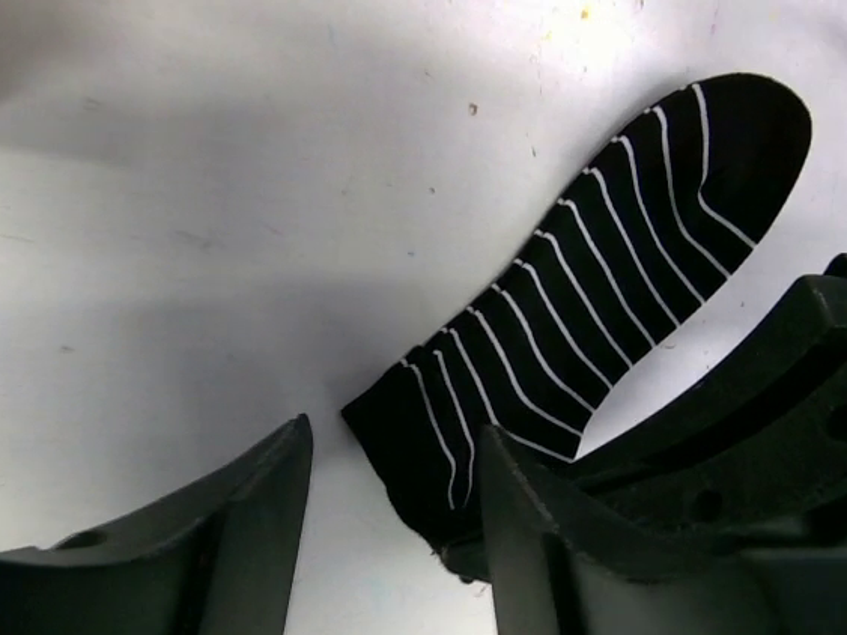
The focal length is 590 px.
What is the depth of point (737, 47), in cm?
19.5
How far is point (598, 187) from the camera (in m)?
0.179
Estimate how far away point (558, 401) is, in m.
0.196
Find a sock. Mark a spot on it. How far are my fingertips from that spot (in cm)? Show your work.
Where the fingertips would meet: pixel (394, 435), depth: about 14.9 cm
Sock: pixel (655, 224), depth: about 19.2 cm
Ahead = object depth - fingertip depth = 19.2 - 14.9 = 4.3 cm
Right of the fingertips: about 8.4 cm
Down from the fingertips: about -6.4 cm
Straight-line distance = sqrt(ahead^2 + right^2 + down^2) = sqrt(4.3^2 + 8.4^2 + (-6.4)^2) = 11.4 cm
